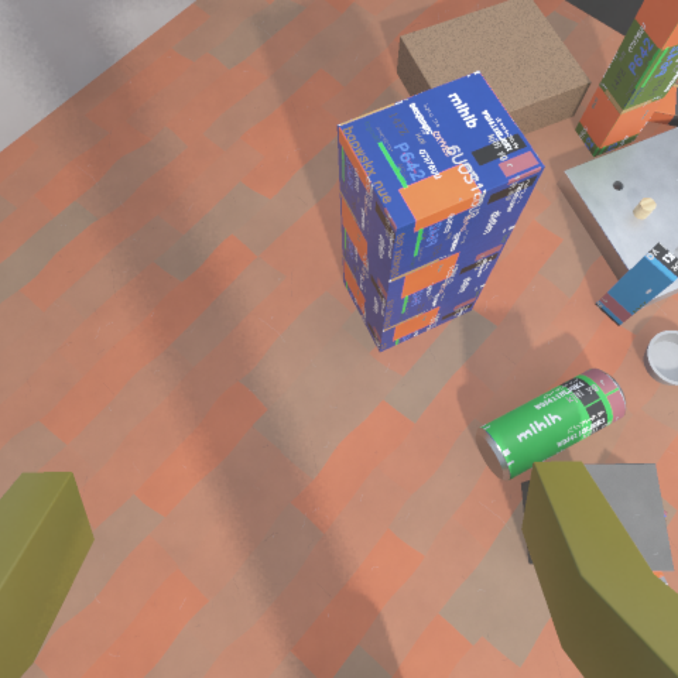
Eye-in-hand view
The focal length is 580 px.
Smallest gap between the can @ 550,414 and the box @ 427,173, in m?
0.111 metres
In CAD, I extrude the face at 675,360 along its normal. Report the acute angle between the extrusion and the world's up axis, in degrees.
0 degrees
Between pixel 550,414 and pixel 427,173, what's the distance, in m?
0.259 metres
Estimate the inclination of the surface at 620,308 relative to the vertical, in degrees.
0 degrees
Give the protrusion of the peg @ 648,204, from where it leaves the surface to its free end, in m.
0.017 metres
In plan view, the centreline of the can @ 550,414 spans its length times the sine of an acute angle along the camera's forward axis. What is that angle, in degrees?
26 degrees
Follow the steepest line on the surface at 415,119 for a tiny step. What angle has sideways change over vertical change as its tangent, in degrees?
90 degrees
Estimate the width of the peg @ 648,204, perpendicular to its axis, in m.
0.016 metres
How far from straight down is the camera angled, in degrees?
19 degrees
